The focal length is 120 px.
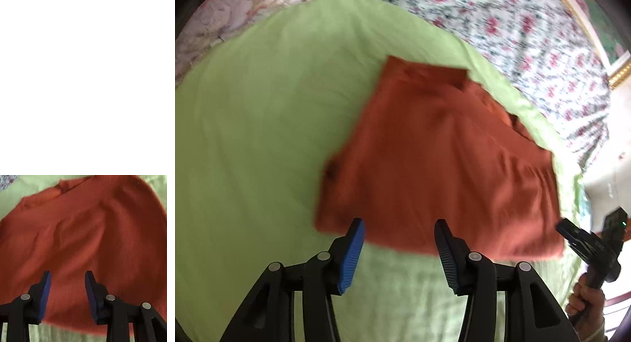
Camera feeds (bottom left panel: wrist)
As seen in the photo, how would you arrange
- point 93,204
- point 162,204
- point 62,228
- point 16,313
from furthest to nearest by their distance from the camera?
point 62,228 > point 93,204 > point 162,204 > point 16,313

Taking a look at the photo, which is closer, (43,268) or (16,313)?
(16,313)

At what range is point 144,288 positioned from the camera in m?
0.131

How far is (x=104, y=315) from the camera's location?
0.074 metres

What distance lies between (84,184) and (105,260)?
0.159 meters

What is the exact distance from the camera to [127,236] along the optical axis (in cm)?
16.6

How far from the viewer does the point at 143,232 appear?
0.153m

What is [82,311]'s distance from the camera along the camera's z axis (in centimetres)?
16.8

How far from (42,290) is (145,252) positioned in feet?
0.425

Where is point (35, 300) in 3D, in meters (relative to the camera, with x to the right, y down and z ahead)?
(-0.033, 0.032, 0.081)

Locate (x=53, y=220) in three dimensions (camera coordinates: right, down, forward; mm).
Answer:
(-67, -83, 258)

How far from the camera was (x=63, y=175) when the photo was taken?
273 mm

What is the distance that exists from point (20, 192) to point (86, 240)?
1.020 ft

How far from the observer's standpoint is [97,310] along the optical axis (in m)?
0.078

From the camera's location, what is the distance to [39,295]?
8.6 cm

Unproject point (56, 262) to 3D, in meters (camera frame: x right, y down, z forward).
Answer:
(-0.047, 0.007, 0.209)

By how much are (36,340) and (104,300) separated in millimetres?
201

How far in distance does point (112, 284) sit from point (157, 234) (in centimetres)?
8.8

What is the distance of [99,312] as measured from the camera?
76 mm

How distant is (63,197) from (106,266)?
18.7cm

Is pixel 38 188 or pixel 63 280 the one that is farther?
pixel 38 188

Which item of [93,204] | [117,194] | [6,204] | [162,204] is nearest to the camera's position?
[162,204]
